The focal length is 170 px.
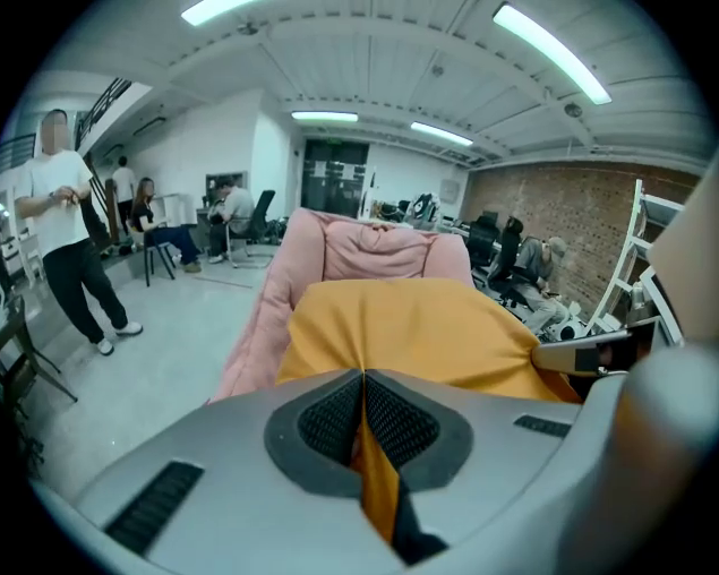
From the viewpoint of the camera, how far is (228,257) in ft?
6.953

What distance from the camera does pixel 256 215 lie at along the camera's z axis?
170.5 cm

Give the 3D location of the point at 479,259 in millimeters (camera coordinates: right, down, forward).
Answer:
(1929, -445, 2387)

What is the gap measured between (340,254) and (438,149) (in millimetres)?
5106

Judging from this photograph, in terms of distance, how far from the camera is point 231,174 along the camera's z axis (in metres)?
2.128

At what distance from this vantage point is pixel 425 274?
1.875 ft

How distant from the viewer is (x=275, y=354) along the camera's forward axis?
0.348 metres

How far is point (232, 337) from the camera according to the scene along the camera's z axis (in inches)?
40.85

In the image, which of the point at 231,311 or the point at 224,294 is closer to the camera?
the point at 231,311

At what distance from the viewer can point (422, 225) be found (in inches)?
73.47

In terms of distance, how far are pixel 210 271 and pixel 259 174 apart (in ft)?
6.282

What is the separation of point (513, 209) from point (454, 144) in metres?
2.017

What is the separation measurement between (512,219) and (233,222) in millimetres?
3096

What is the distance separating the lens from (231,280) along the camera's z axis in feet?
5.473

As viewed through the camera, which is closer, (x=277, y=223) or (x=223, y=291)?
(x=223, y=291)

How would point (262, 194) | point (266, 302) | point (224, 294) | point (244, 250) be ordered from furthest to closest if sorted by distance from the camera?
point (244, 250) → point (262, 194) → point (224, 294) → point (266, 302)

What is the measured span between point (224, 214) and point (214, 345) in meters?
1.446

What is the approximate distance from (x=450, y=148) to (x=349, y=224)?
180.36 inches

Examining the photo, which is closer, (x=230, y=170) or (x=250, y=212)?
(x=250, y=212)

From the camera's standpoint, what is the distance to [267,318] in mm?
382

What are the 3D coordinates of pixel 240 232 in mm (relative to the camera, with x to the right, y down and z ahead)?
(-1441, -662, 1777)

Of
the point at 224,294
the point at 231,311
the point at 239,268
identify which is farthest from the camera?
the point at 239,268

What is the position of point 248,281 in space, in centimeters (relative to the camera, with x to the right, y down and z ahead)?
(-123.5, -6.7, 171.2)
